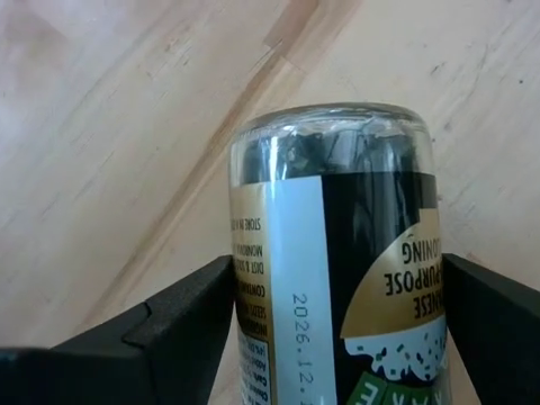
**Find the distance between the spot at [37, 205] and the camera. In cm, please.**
about 16.2 cm

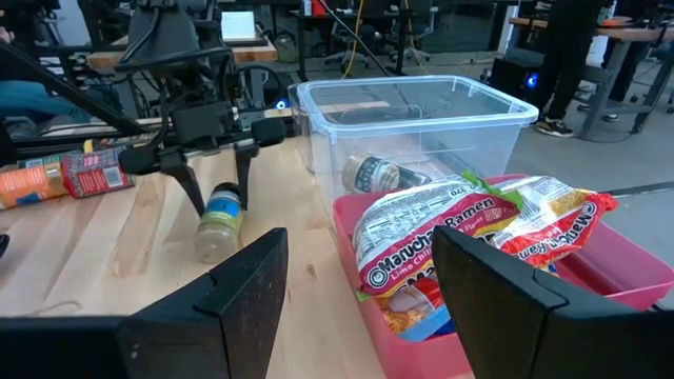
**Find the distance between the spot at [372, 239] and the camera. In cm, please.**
about 27.1 cm

